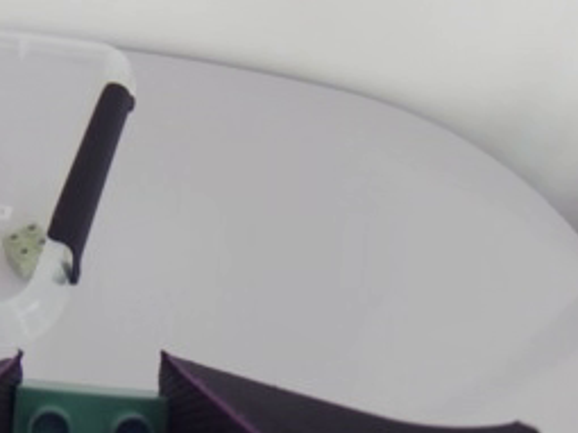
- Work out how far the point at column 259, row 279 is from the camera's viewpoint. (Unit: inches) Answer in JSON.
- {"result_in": 16.8}
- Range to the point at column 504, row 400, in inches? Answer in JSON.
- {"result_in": 17.2}
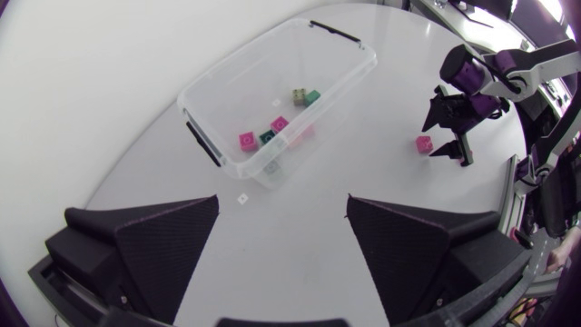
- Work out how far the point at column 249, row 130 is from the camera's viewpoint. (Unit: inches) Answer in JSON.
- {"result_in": 17.7}
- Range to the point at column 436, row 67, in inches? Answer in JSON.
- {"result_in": 18.7}
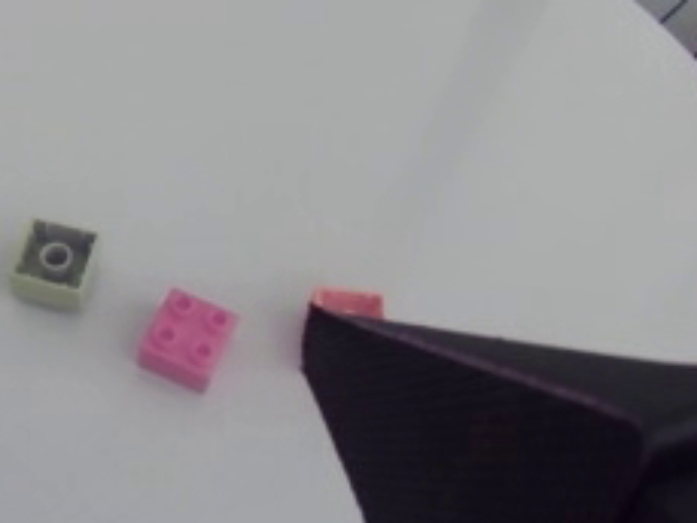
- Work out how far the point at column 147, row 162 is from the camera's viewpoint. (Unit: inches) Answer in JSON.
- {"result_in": 13.2}
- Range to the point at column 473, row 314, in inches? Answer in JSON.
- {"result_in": 13.6}
